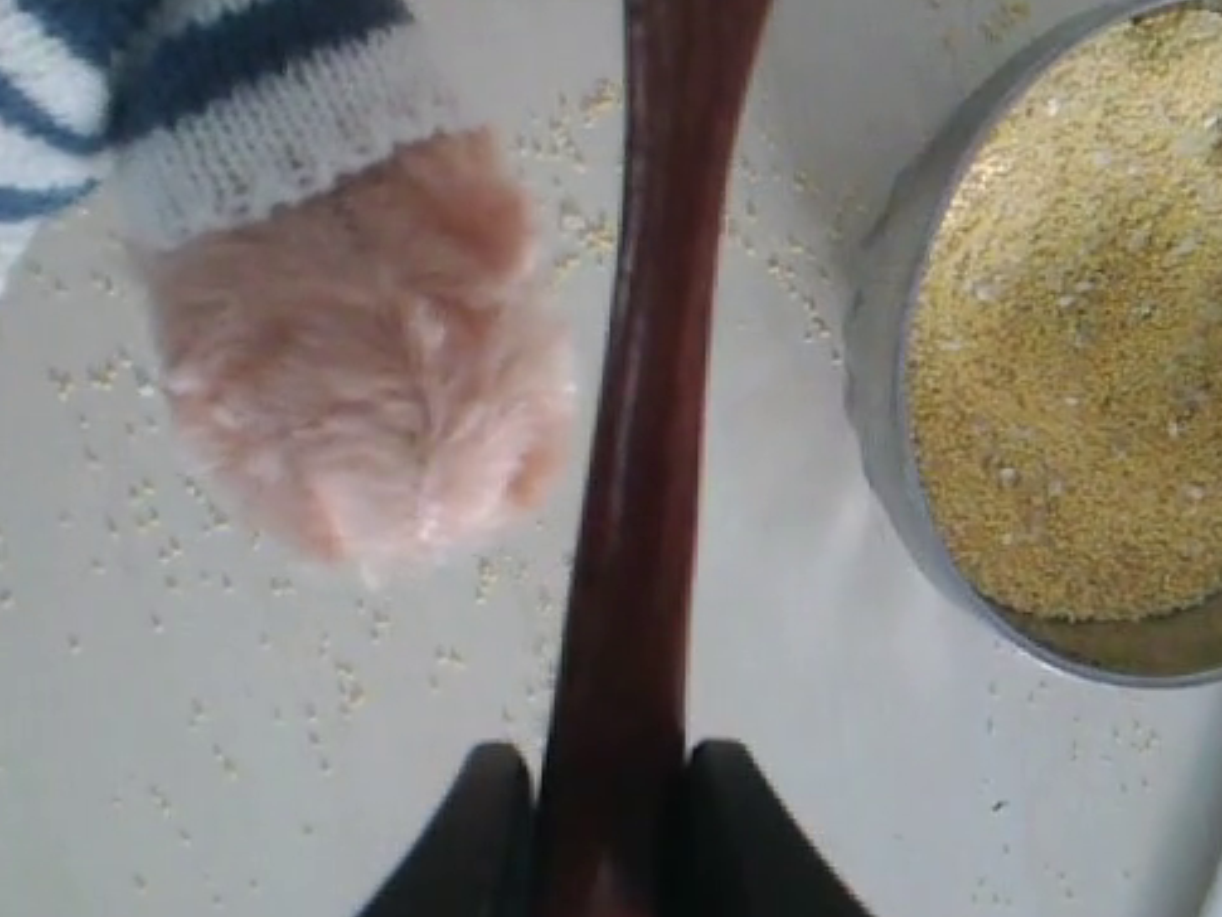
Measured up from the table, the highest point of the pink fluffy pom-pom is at 0.135 m.
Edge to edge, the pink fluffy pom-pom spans 0.044 m.
